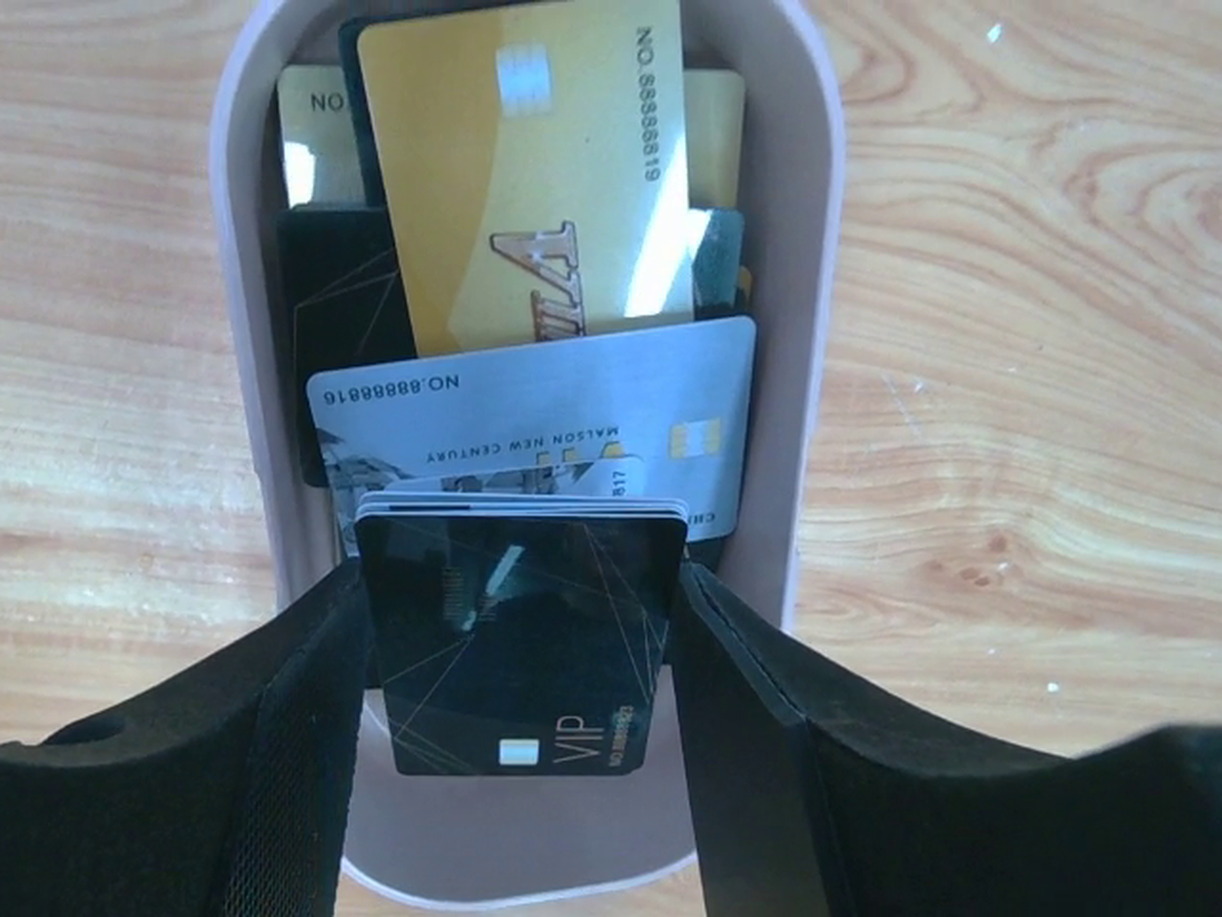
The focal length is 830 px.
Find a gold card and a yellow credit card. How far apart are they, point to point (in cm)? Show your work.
Gold card: at (316, 119), depth ~ 14.3 cm
Yellow credit card: at (524, 94), depth ~ 13.8 cm
Gap across the image ~ 3.6 cm
Depth gap = 14.3 - 13.8 = 0.5 cm
Distance = sqrt(gap across the image**2 + depth gap**2) = sqrt(3.6**2 + 0.5**2) = 3.6 cm
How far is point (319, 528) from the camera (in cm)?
16.9
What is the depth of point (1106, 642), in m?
0.24
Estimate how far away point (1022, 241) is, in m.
0.19
